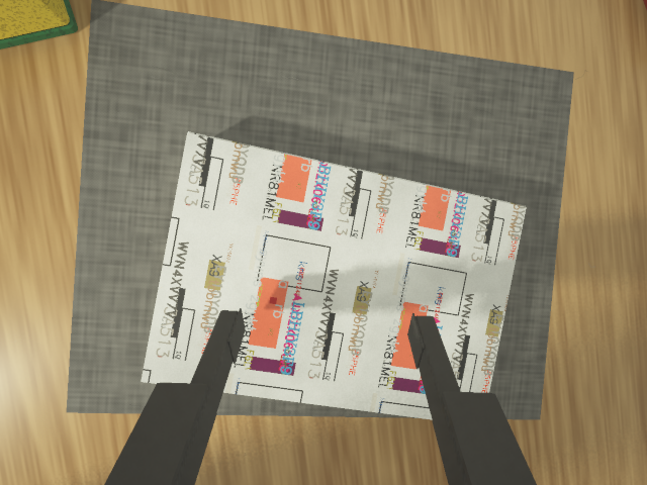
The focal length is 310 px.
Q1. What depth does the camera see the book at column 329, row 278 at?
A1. 17.9 centimeters

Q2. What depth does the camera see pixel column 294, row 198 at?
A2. 17.6 centimeters

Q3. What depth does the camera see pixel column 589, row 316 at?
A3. 22.6 centimeters

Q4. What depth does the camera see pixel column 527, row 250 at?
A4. 21.9 centimeters

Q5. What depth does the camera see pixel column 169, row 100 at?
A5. 19.0 centimeters

